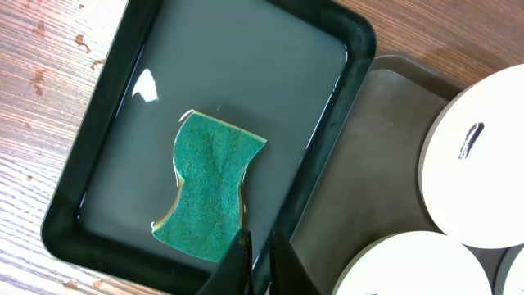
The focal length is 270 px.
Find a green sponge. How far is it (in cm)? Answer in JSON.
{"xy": [217, 147], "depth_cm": 21.7}
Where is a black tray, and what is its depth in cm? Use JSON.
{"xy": [366, 207], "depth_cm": 27.2}
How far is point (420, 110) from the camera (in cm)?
26.6
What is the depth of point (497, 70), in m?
0.275
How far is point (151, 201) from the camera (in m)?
0.243
